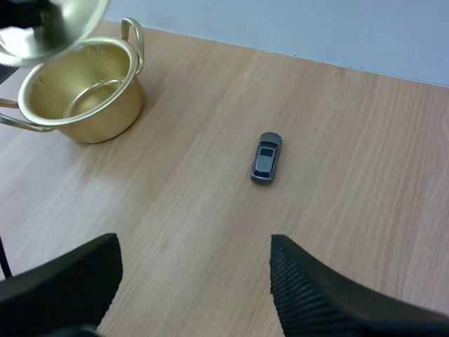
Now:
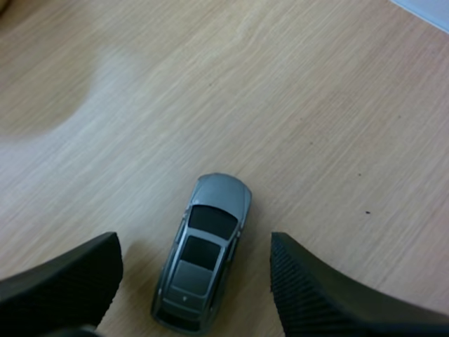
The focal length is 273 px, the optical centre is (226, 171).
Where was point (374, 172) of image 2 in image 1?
[304, 131]
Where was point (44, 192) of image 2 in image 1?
[200, 170]
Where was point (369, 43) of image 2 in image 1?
[289, 97]
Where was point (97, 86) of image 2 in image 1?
[204, 135]
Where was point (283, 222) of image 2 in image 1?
[282, 153]
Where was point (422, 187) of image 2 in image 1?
[320, 131]
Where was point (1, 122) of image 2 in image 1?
[175, 156]
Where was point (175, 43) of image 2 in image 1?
[226, 115]
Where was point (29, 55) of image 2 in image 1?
[176, 134]
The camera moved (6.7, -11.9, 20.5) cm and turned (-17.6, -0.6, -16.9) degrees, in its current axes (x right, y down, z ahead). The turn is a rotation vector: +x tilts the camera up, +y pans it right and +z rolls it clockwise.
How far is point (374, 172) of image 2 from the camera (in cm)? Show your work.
Match in image 1: (304, 131)
Lens distortion: small
With the camera's turn undone = (304, 131) rotated by (17.6, 0.6, 16.9) degrees = (336, 68)
Parallax in y = 68 - 172 = -104 px
Pixels from centre = 68 - 171 = -103 px
Depth = (focal length * move down - pixels from centre * move ahead) / parallax = (273 * (-11.9) - (-103) * 20.5) / (-104) = (-3248.7 - (-2111.5)) / (-104) = -1137.2 / (-104) = 10.9 cm
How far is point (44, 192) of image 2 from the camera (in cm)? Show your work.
Match in image 1: (200, 170)
Lens distortion: small
With the camera's turn undone = (200, 170) rotated by (17.6, 0.6, 16.9) degrees = (216, 77)
Parallax in x = 216 - 44 = 172 px
Pixels from centre = 216 - 226 = -10 px
Depth = (focal length * move right - pixels from centre * move ahead) / parallax = (273 * 6.7 - (-10) * 20.5) / 172 = (1829.1 - (-205)) / 172 = 2034.1 / 172 = 11.8 cm
